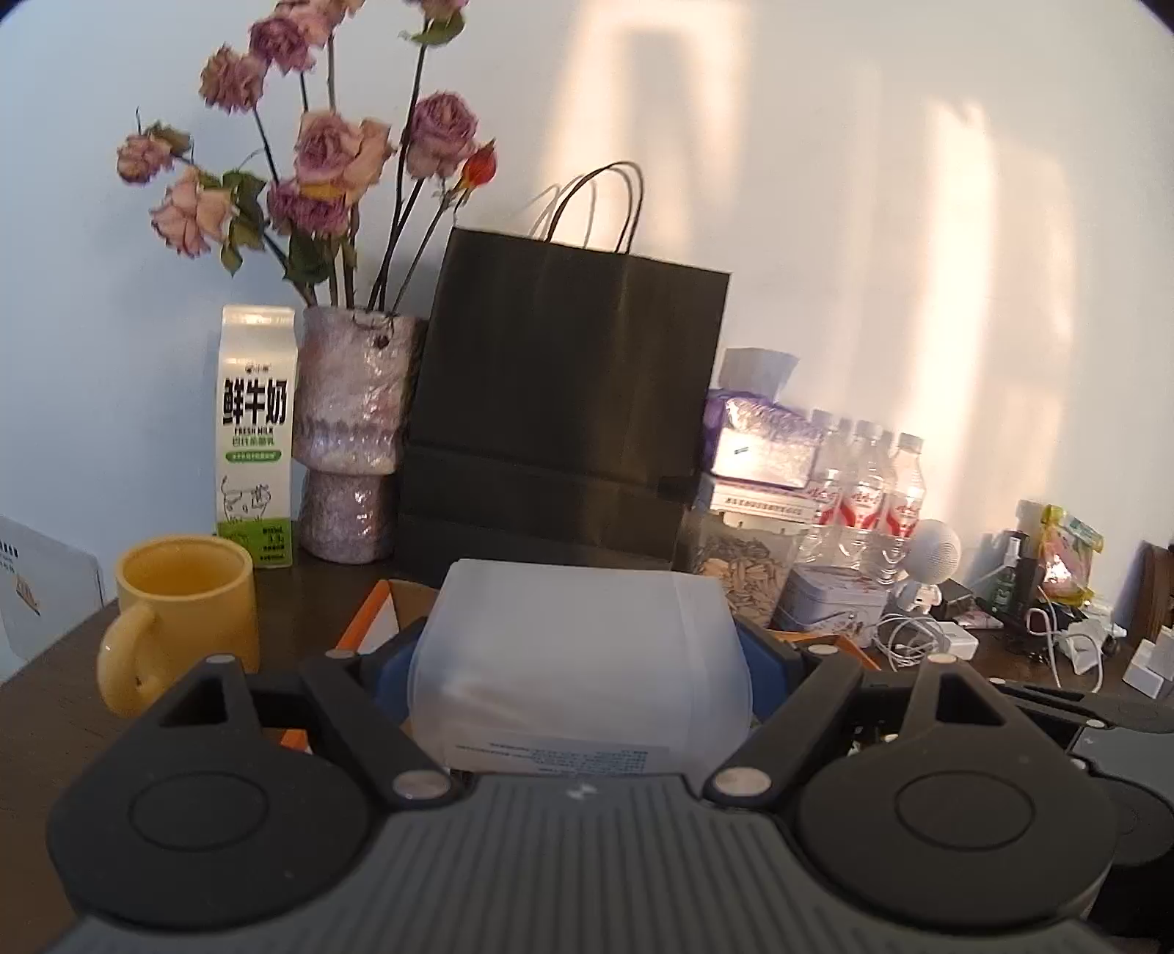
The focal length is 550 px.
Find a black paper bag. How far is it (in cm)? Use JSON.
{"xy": [565, 397], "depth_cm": 46.8}
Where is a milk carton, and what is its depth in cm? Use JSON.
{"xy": [257, 433], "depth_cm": 40.7}
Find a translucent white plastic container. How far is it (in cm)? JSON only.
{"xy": [580, 660], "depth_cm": 11.7}
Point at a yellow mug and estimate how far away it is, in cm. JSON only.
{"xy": [183, 617], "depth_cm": 23.6}
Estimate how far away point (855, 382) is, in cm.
58.2
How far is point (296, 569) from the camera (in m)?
0.461
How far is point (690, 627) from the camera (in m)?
0.130
